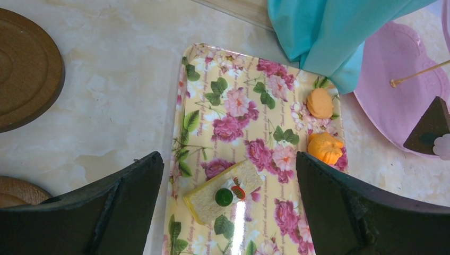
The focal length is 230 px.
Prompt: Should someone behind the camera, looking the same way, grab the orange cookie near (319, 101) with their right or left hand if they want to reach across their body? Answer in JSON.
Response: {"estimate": "left"}

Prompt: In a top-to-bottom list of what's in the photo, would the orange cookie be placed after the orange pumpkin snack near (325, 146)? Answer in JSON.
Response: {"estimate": "no"}

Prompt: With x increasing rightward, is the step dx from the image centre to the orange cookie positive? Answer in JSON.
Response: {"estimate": "yes"}

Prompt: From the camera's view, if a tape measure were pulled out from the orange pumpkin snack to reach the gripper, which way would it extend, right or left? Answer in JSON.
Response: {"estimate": "left"}

